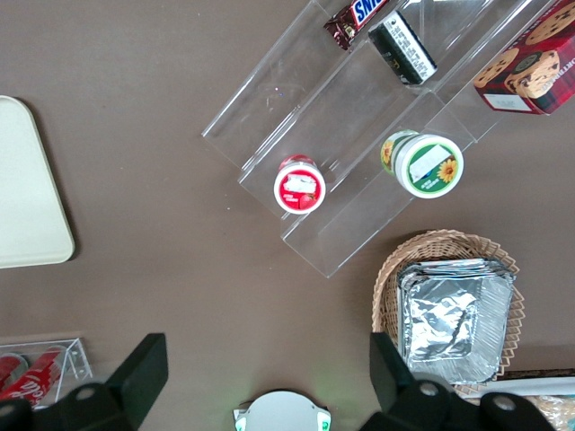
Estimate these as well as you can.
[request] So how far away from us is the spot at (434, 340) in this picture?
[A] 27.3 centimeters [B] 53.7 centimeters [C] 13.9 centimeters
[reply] B
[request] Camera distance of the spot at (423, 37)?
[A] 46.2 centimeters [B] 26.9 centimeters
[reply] A
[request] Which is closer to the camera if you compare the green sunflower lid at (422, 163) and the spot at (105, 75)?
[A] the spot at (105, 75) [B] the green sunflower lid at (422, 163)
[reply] B
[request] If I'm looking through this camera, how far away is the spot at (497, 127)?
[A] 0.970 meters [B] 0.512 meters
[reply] B
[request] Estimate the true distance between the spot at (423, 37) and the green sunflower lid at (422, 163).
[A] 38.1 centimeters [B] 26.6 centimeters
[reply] B
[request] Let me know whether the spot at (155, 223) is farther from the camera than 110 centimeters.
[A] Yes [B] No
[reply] B
